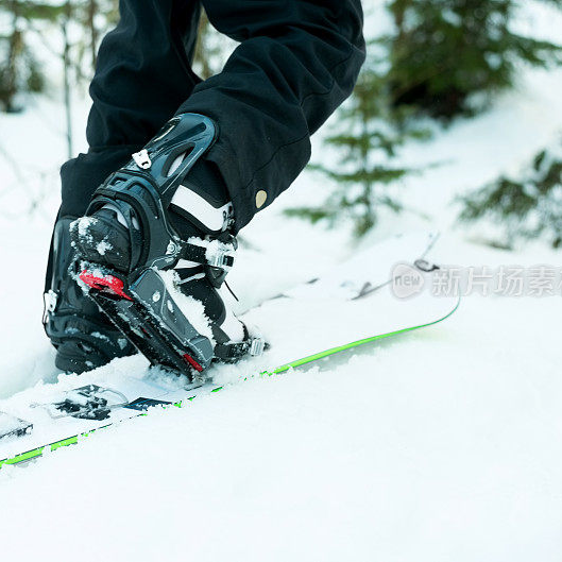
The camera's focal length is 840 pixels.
Query: Which is the more faraway one, pixel (250, 23) or pixel (148, 453)?
Result: Pixel (250, 23)
Query: The ski boot at (165, 252) is less than 2200 millimeters from camera, true?
Result: Yes
Query: What distance separates pixel (138, 260) from the camera?
Result: 1149 millimeters
Query: Estimate the distance that separates pixel (138, 260) and the ski boot at (165, 252).
Result: 43 millimeters
Query: What's the depth of pixel (313, 455) in this frame?
Result: 1096 millimeters
Query: how far between pixel (250, 23) and pixel (148, 453)
Result: 673 millimeters
